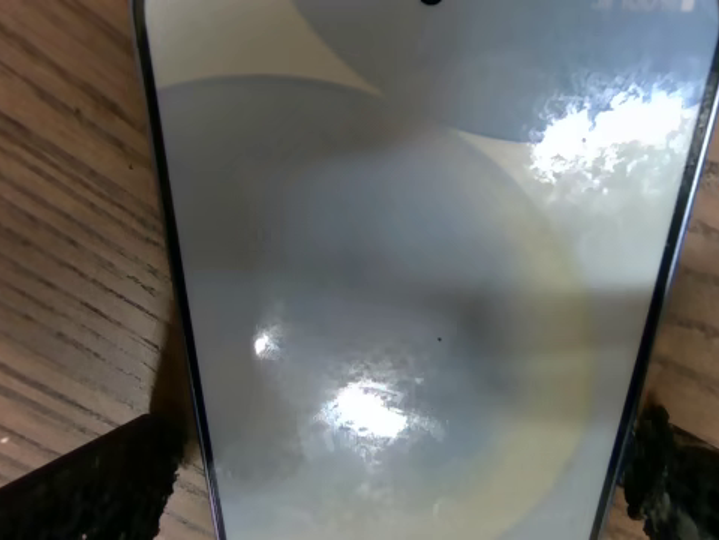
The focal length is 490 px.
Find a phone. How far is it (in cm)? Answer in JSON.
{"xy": [427, 155], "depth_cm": 6.6}
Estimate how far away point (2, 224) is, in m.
0.08
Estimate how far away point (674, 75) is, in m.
0.06
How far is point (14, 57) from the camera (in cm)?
7.0
